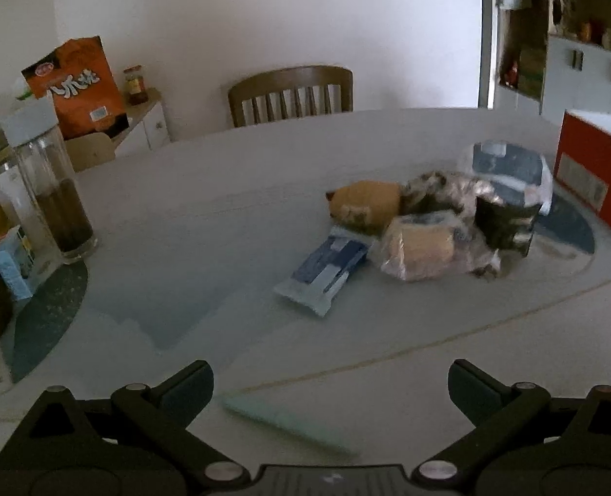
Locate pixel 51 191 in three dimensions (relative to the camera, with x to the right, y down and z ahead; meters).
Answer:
(-0.256, -0.061, 0.297)

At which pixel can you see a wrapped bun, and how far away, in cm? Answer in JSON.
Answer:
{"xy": [421, 246], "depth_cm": 26.3}

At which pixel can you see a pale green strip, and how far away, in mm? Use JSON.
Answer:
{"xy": [286, 422], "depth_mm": 193}

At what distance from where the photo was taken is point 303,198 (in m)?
0.411

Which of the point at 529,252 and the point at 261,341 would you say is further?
the point at 529,252

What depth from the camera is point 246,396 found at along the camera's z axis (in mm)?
208

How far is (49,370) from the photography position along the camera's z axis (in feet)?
0.757

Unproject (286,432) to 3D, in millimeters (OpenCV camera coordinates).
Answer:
(-13, 105, 189)

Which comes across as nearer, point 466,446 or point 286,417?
point 466,446

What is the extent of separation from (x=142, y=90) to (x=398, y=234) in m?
0.981

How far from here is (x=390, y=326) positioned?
249 millimetres

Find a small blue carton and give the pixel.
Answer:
[12, 262]

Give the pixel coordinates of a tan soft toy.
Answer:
[366,198]

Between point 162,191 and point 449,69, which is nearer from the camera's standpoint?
point 162,191

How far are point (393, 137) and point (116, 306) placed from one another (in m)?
0.479

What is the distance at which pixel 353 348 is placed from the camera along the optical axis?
0.772 feet

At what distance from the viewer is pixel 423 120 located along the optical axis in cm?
64.8

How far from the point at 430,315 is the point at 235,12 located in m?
1.088

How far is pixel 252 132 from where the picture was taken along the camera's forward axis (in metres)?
0.627

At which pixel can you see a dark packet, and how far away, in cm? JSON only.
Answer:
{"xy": [505, 222], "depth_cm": 26.8}

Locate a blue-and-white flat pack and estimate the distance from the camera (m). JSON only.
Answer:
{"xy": [322, 268], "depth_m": 0.283}

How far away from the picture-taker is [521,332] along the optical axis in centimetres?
22.9

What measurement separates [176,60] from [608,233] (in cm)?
113.2
